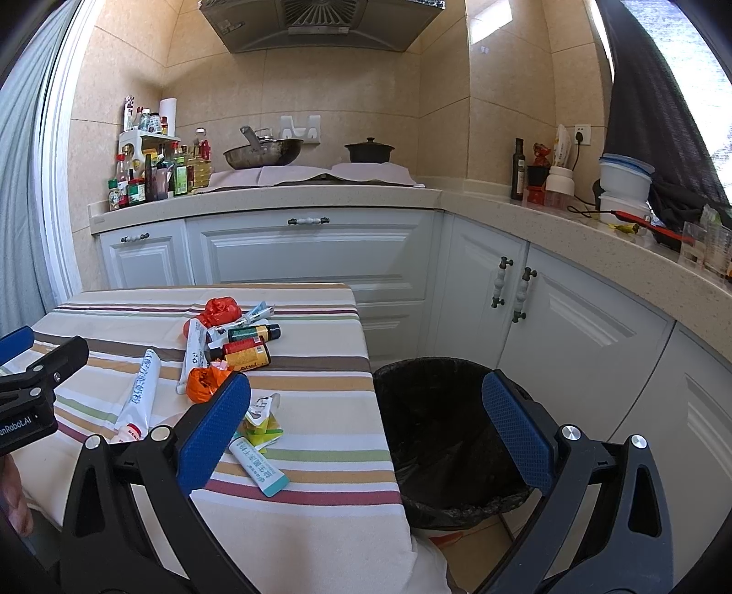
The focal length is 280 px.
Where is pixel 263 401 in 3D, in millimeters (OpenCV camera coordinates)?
(-88, 91, 217)

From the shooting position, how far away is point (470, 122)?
0.793 meters

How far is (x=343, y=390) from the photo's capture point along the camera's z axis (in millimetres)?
278

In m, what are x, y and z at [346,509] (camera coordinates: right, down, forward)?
(-0.015, 0.152, 0.157)

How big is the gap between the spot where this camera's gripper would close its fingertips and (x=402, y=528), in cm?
12.7

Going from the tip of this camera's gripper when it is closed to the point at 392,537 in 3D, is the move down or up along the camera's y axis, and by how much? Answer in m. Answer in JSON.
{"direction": "down", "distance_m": 0.126}

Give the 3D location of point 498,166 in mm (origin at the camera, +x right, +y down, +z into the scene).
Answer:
(477, -468, 867)

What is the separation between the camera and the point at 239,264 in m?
0.798

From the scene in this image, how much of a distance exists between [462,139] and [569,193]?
423 millimetres

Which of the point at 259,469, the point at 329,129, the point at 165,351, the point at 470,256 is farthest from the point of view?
the point at 329,129

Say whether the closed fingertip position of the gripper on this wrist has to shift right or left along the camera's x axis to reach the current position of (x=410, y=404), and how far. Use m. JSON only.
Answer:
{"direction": "right", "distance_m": 0.072}

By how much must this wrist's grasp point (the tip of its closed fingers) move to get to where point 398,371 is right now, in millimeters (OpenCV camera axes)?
(47, 82, 293)

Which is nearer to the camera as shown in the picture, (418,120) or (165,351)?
(165,351)

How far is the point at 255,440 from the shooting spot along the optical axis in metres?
0.202

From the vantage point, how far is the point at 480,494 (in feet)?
1.109

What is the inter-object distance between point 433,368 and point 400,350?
61.5cm

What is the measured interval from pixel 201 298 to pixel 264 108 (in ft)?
3.490

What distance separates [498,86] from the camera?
0.742 m

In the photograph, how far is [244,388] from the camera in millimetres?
104

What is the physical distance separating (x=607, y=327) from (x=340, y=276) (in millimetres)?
729

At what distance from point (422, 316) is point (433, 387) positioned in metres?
0.564

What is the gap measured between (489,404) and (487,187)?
3.194 feet

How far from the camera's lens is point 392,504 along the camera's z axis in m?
0.162

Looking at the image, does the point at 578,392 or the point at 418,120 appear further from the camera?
the point at 418,120

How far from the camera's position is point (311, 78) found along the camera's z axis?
1.022 m

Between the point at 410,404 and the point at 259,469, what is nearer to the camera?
the point at 259,469

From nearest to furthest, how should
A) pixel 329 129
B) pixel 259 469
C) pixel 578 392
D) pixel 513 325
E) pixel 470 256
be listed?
pixel 259 469, pixel 578 392, pixel 513 325, pixel 470 256, pixel 329 129
